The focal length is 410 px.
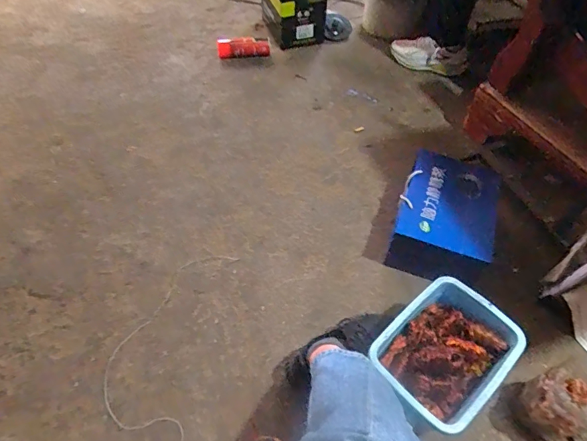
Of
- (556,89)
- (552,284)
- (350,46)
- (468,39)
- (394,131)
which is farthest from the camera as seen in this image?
(350,46)

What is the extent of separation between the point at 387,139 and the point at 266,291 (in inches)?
25.77

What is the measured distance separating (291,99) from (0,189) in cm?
94.0

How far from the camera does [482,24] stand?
1.49 m

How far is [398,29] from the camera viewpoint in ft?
5.25

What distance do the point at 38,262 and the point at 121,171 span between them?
13.48 inches

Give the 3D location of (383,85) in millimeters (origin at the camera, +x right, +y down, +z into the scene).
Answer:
(334, -501, 1508)

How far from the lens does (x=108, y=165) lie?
122.1 cm

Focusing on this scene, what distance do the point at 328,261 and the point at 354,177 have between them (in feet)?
0.99

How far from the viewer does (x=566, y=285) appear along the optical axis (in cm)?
93.9

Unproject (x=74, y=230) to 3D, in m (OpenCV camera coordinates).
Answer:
(-0.576, 0.027, 1.070)

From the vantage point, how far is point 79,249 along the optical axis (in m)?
1.04

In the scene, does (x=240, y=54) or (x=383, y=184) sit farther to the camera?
(x=240, y=54)

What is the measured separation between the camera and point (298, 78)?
5.057 feet

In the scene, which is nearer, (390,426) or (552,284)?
(390,426)

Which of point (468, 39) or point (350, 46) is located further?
point (350, 46)

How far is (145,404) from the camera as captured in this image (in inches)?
32.93

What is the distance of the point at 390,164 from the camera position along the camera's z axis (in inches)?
48.79

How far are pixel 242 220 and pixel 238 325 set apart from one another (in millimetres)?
293

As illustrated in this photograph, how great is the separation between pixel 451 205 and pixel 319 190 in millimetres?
386

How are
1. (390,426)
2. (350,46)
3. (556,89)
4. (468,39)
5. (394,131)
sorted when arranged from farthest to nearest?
(350,46)
(468,39)
(394,131)
(556,89)
(390,426)

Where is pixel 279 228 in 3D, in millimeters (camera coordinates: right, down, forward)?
(-39, 21, 1111)

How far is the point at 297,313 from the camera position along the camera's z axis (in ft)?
3.16
